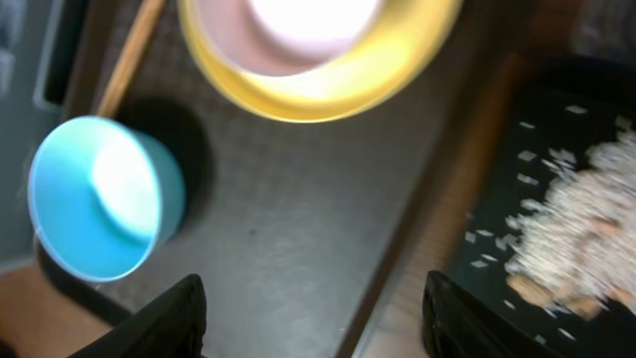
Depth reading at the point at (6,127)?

25.6 centimeters

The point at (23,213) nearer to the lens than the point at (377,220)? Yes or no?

No

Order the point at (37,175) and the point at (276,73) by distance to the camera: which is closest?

The point at (276,73)

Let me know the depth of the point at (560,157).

21.3 centimeters

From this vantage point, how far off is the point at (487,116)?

22.1 centimeters

